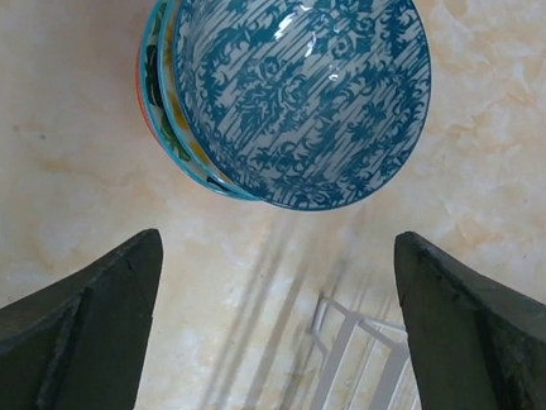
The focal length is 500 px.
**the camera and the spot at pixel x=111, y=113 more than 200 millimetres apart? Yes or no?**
Yes

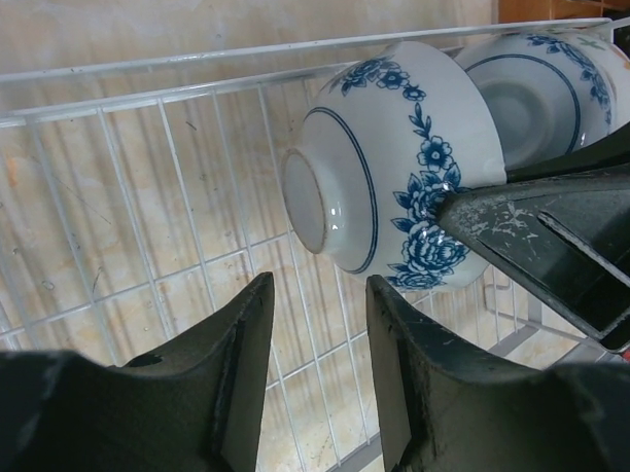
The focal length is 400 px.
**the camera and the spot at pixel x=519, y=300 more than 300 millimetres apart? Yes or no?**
Yes

